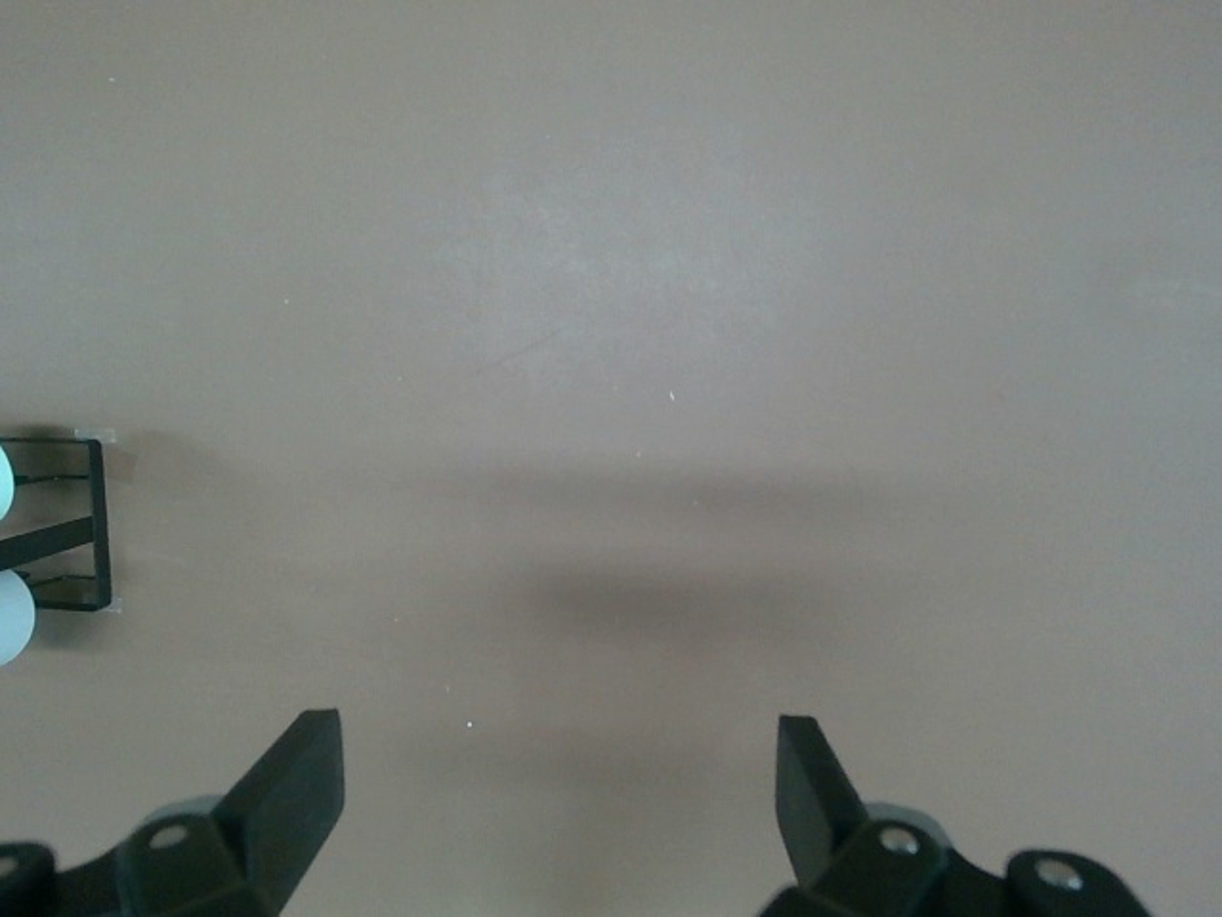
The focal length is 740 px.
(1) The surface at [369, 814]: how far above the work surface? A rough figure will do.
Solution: ~0 cm
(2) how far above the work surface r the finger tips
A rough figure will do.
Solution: ~38 cm
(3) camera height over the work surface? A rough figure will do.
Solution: ~53 cm
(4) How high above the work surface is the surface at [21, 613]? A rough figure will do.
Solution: ~8 cm
